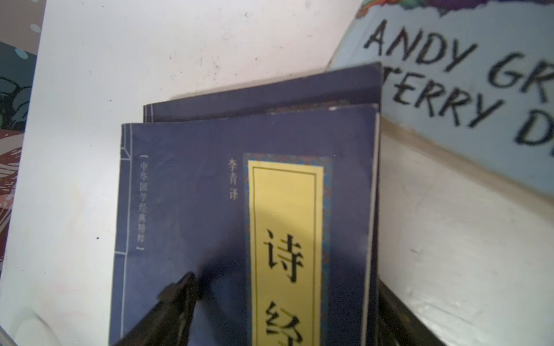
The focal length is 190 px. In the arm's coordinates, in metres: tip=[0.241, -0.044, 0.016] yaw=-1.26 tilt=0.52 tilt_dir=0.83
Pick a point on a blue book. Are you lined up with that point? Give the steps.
Blue book: pixel (179, 195)
Spot straight below the gripper: (275, 280)
Gap right in the image ≈ -0.053 m
Gap up in the image ≈ 0.038 m
Image right, in the arm's axes = (cos(yaw), sin(yaw)) = (cos(-1.26), sin(-1.26)) = (0.306, -0.952)
Image up, in the arm's axes = (-sin(yaw), cos(yaw)) = (0.952, 0.306)
Move = gap right × image right + gap up × image up = -0.053 × (0.306, -0.952) + 0.038 × (0.952, 0.306) = (0.020, 0.062) m
Target = tip + move = (0.241, -0.044) + (0.020, 0.062) = (0.261, 0.018) m
Distance to move = √(0.020² + 0.062²) = 0.065 m
Lined up (within 0.02 m)? 0.065 ≥ 0.02, so no
